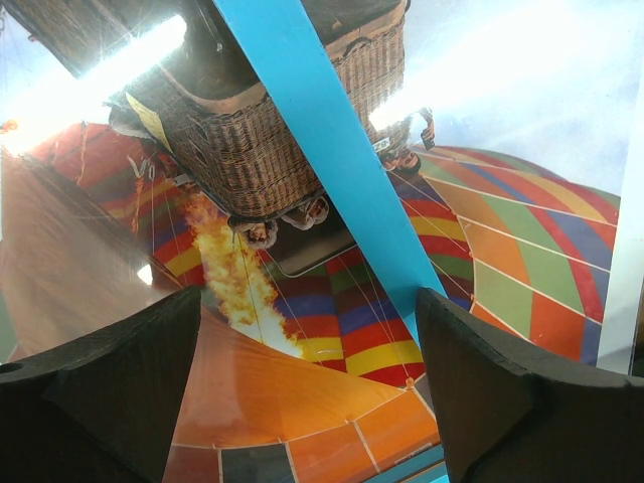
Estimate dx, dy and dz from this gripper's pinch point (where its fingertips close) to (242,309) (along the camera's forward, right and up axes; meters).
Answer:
(0.017, -0.028, -0.008)

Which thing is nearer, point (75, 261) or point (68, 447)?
point (68, 447)

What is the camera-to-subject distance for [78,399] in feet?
0.247

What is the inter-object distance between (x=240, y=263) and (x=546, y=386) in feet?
0.387

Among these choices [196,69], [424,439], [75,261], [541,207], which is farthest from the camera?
[424,439]

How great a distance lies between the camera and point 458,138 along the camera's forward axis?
147 millimetres

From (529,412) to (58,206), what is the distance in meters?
0.152

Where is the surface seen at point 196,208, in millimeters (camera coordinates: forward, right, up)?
(144, -47, 14)

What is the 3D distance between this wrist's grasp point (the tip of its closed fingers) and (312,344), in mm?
40

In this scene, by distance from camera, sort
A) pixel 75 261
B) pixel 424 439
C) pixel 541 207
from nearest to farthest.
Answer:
pixel 75 261, pixel 541 207, pixel 424 439

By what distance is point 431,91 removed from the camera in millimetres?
138

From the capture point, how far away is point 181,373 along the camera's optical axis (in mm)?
128

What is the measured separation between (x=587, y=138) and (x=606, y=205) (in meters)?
0.035

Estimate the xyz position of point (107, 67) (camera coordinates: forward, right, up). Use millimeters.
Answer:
(119, -67, 54)

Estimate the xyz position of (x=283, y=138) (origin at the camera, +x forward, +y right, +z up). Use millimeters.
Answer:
(136, -14, 37)

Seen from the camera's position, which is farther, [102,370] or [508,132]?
[508,132]

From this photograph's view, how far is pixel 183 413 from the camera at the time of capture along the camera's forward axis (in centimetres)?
18.6

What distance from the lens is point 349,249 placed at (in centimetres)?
16.1

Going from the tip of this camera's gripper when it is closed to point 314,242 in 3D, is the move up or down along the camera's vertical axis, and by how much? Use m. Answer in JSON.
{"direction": "up", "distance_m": 0.021}

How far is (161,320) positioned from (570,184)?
0.165 m

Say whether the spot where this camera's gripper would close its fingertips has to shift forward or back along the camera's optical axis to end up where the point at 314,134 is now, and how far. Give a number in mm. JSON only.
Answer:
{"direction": "back", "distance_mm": 34}

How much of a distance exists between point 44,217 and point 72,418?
92 millimetres

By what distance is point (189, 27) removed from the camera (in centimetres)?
11.7

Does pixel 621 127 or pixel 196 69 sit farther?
pixel 621 127

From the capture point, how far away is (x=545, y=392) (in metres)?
0.062

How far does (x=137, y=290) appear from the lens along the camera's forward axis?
156 mm

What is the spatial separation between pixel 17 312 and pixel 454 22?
0.192m
